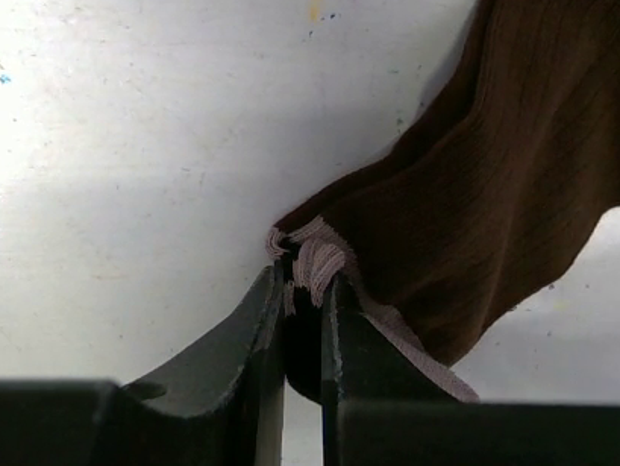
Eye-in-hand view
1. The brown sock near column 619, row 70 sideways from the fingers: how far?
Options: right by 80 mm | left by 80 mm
right by 80 mm
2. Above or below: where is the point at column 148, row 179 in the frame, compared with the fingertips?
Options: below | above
above
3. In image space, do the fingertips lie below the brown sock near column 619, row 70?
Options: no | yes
yes
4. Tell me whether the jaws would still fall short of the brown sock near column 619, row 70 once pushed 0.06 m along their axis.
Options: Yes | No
No
